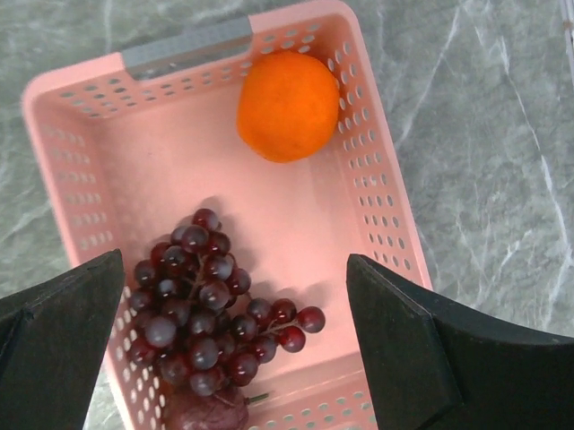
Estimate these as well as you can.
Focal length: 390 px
Counting pixel columns from the left edge, does the pink basket located at (143, 156) come before the middle column?

Yes.

For a person standing where the camera is and facing the same way, which hand, right or left, is nearer to the pink basket located at (143, 156)?

Left.

